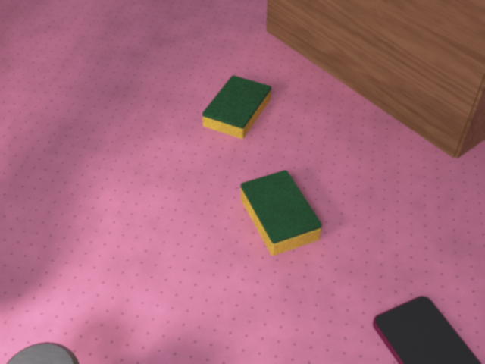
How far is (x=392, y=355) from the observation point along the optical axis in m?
0.620

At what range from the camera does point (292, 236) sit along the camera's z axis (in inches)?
27.36

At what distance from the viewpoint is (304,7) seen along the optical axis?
0.928 metres

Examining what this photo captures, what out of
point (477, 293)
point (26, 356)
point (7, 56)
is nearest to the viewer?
point (26, 356)

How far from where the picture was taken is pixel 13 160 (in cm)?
81.7

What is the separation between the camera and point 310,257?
0.708 meters

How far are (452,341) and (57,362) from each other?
398 millimetres

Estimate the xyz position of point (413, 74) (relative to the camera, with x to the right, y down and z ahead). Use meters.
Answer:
(0.234, -0.147, 0.811)

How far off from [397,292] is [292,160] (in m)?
0.238

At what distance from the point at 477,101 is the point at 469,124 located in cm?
3.7

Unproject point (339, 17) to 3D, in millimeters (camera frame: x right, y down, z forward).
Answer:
(143, -242, 876)

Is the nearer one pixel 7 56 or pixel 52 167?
pixel 52 167

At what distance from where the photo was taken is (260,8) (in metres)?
1.088

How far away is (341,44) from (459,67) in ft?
0.682

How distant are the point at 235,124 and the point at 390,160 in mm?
221

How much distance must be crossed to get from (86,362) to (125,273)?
0.113m

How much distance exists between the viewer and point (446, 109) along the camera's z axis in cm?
79.2

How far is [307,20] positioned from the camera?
936 millimetres

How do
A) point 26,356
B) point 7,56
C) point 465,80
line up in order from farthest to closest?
point 7,56
point 465,80
point 26,356

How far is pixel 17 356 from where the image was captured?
48.9 centimetres

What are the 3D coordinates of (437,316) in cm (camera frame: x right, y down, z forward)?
(21.2, 14.6, 64.4)

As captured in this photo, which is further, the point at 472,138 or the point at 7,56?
the point at 7,56

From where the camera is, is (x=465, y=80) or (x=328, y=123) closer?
(x=465, y=80)
